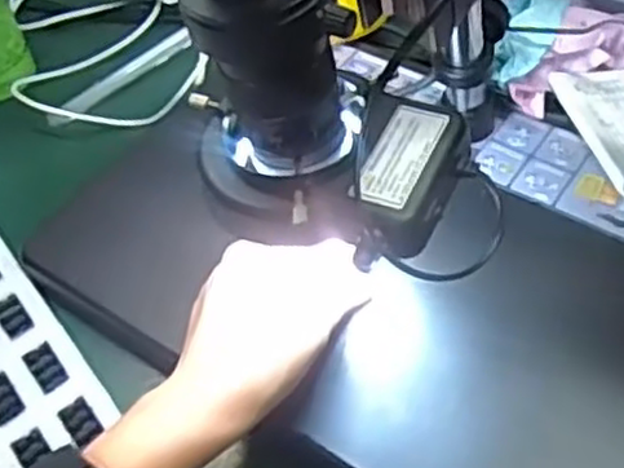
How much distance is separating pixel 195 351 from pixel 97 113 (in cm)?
29.2

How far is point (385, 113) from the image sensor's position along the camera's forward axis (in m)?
0.40

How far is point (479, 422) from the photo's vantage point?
1.463 feet

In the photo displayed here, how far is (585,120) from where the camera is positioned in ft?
1.73

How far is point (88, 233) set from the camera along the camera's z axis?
0.58 meters

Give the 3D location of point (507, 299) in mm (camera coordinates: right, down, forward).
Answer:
(106, 35, 480)

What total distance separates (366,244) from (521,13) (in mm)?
285

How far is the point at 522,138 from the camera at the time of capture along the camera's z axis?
1.781 ft

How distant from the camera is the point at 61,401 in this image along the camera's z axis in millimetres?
510

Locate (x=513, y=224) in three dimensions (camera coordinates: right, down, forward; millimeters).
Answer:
(115, -6, 503)

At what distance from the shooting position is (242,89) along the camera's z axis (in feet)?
1.22

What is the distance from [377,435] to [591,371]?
4.36 inches

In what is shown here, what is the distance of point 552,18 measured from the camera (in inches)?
22.38

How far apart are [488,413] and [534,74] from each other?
0.731 ft

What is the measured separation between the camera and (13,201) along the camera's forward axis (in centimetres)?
63.3

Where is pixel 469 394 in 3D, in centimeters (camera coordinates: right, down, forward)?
(8.0, 8.0, 45.5)
